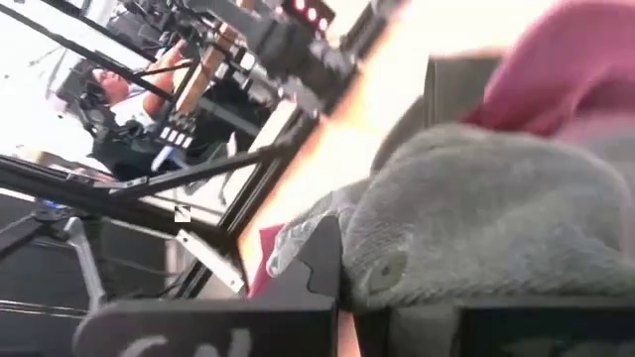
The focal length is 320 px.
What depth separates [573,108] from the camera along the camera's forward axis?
24.4cm

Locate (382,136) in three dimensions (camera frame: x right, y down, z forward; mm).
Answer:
(93, -61, 453)

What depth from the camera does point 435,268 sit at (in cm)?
6.6

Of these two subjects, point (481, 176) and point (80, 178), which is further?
point (80, 178)

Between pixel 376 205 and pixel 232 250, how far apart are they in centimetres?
55.0

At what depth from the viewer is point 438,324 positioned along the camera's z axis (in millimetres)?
44

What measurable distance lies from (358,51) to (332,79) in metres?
0.069

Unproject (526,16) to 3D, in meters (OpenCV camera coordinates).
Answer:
(0.235, -0.183, 0.355)

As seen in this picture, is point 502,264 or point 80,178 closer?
point 502,264

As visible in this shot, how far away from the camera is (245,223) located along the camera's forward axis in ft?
2.082

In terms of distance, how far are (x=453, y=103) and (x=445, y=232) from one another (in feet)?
0.892

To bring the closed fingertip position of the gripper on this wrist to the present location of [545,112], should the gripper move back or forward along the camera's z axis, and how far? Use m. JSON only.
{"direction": "forward", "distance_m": 0.152}

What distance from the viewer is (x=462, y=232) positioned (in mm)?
76

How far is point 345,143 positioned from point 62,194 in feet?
1.359

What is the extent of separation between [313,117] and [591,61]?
40.5 cm

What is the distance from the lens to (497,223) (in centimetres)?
7.7

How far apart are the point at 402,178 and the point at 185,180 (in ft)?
1.693

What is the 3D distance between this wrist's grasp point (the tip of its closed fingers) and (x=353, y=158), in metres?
0.377

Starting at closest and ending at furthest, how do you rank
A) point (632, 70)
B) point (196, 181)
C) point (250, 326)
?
1. point (250, 326)
2. point (632, 70)
3. point (196, 181)

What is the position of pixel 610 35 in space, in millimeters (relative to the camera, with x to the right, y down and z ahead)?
(232, -114, 251)

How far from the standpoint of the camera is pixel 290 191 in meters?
0.573

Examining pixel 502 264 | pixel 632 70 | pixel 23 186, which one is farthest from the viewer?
pixel 23 186

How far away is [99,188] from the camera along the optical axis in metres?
0.480

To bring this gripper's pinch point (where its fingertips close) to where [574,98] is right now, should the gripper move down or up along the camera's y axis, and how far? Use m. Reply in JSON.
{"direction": "up", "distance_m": 0.081}

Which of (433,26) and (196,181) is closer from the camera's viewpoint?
(433,26)

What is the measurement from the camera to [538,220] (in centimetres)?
7.4

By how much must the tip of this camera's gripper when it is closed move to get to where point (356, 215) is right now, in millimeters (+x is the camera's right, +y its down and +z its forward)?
(1, -8, -17)
